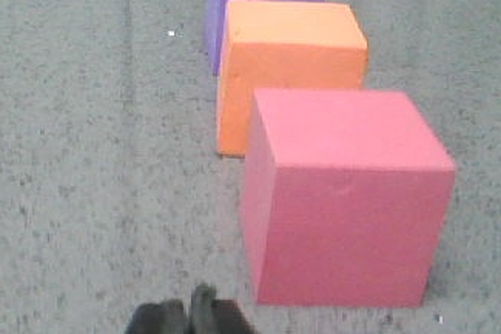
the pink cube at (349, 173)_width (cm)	7.8
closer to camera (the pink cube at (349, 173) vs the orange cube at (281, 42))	pink cube
